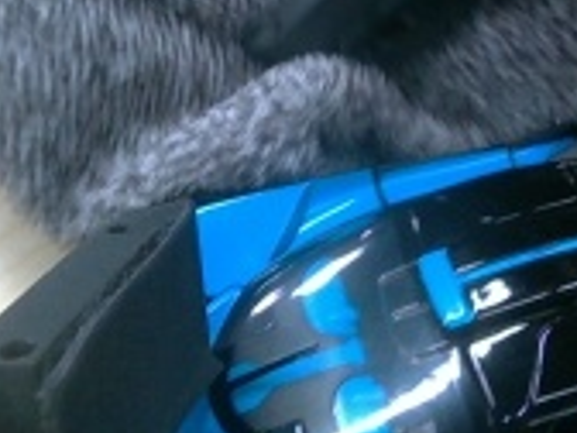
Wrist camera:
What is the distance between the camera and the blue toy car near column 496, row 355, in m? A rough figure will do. 0.09
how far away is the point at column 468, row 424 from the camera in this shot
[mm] 89
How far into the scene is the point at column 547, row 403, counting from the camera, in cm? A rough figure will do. 9
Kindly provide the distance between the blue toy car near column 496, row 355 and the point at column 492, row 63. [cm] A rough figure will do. 5
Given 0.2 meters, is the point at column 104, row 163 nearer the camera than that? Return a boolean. true
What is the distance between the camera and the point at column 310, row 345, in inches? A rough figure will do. 4
